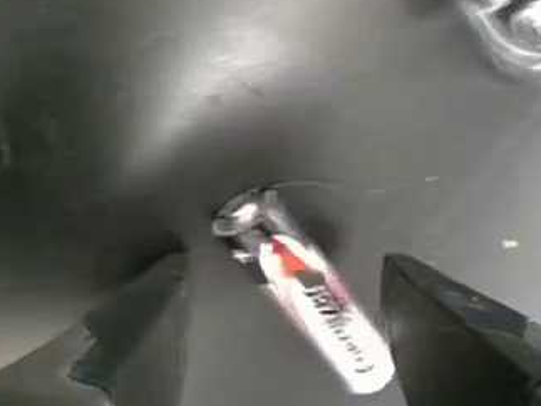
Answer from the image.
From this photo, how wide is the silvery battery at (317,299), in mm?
14mm.
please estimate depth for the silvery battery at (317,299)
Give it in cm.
11.8cm.
